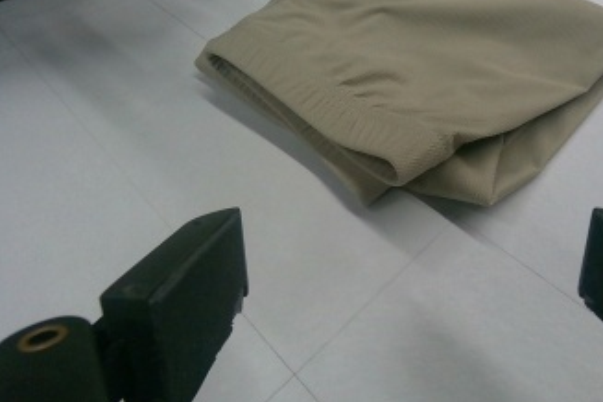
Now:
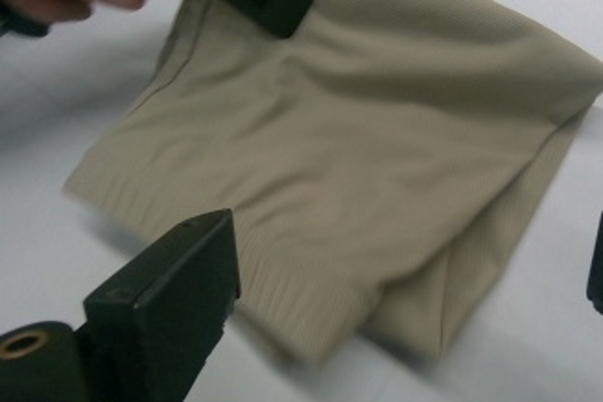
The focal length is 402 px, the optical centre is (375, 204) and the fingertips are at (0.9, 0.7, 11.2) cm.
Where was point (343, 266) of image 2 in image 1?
[426, 125]
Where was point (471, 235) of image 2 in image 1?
[517, 140]
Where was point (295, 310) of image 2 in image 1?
[389, 141]
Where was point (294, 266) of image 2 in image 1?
[387, 119]
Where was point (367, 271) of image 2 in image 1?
[444, 131]
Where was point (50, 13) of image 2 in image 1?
out of view
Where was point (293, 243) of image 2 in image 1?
[386, 109]
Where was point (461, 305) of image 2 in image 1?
[506, 185]
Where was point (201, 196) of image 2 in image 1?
[317, 69]
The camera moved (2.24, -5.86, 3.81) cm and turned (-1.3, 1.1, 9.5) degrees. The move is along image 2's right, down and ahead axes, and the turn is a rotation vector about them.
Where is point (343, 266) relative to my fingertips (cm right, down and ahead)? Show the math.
Same point in image 1: (426, 125)
Lens distortion: small
Without the rotation = (426, 125) rotated by (1.3, -1.1, -9.5) degrees = (404, 109)
Parallax in y = 109 - 266 = -157 px
Pixels from centre = 109 - 204 = -95 px
Depth = (focal length × move down - pixels from centre × move ahead) / parallax = (402 × (-5.86) - (-95) × 3.81) / (-157) = (-2355.72 - (-361.95)) / (-157) = -1993.77 / (-157) = 12.7 cm
Right of the camera = (x - centre x) × depth / focal length = (343 - 375) × 12.7 / 402 = -1.0 cm
Down from the camera = (y - centre y) × depth / focal length = (266 - 204) × 12.7 / 402 = 2.0 cm
From the fingertips = (right, down, depth) - fingertips = (-1.0, 2.0, 12.7) - (0.9, 0.7, 11.2) = (-1.9, 1.3, 1.5) cm
Between the fingers? maybe
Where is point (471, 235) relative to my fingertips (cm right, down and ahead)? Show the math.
Same point in image 1: (517, 140)
Lens distortion: small
Without the rotation = (517, 140) rotated by (1.3, -1.1, -9.5) degrees = (496, 109)
Parallax in y = 109 - 235 = -126 px
Pixels from centre = 109 - 204 = -95 px
Depth = (focal length × move down - pixels from centre × move ahead) / parallax = (402 × (-5.86) - (-95) × 3.81) / (-126) = (-2355.72 - (-361.95)) / (-126) = -1993.77 / (-126) = 15.8 cm
Right of the camera = (x - centre x) × depth / focal length = (471 - 375) × 15.8 / 402 = 3.8 cm
Down from the camera = (y - centre y) × depth / focal length = (235 - 204) × 15.8 / 402 = 1.2 cm
From the fingertips = (right, down, depth) - fingertips = (3.8, 1.2, 15.8) - (0.9, 0.7, 11.2) = (2.9, 0.5, 4.6) cm
Between the fingers? no
